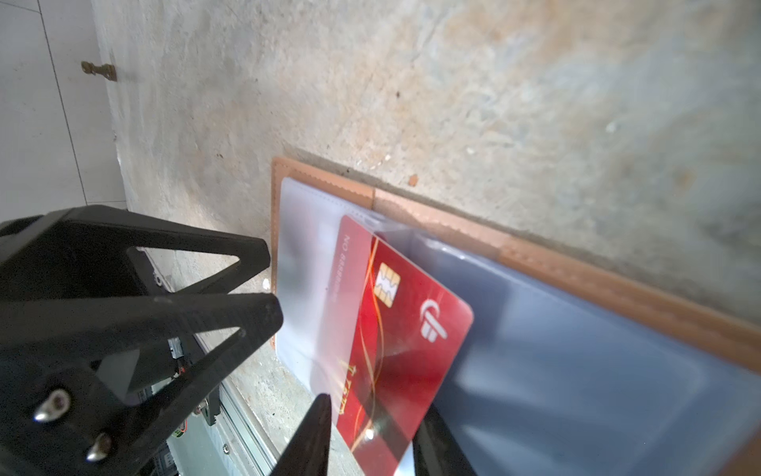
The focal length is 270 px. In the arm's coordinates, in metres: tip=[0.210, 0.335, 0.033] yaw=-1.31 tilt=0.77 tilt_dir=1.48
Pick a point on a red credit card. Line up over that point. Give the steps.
Red credit card: pixel (412, 330)
Spot straight below the gripper: (373, 401)
Gap right in the image ≈ 0.016 m
Gap up in the image ≈ 0.031 m
Image right, in the arm's axes = (cos(yaw), sin(yaw)) = (cos(-1.31), sin(-1.31)) = (0.258, -0.966)
Image up, in the arm's axes = (-sin(yaw), cos(yaw)) = (0.966, 0.258)
Move = gap right * image right + gap up * image up = 0.016 * (0.258, -0.966) + 0.031 * (0.966, 0.258) = (0.034, -0.007) m
New position = tip + move = (0.210, 0.335) + (0.034, -0.007) = (0.244, 0.328) m
Length of the move = sqrt(0.034^2 + (-0.007)^2) = 0.035 m
Lined up before the move (within 0.02 m)? 0.035 >= 0.02, so no
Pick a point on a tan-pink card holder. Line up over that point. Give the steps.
Tan-pink card holder: pixel (576, 263)
Spot straight below the gripper: (373, 401)
Gap right in the image ≈ 0.052 m
Gap up in the image ≈ 0.054 m
Image right, in the arm's axes = (cos(yaw), sin(yaw)) = (cos(-1.31), sin(-1.31)) = (0.258, -0.966)
Image up, in the arm's axes = (-sin(yaw), cos(yaw)) = (0.966, 0.258)
Move = gap right * image right + gap up * image up = 0.052 * (0.258, -0.966) + 0.054 * (0.966, 0.258) = (0.066, -0.036) m
New position = tip + move = (0.210, 0.335) + (0.066, -0.036) = (0.276, 0.299) m
Length of the move = sqrt(0.066^2 + (-0.036)^2) = 0.075 m
Lined up before the move (within 0.02 m)? 0.075 >= 0.02, so no
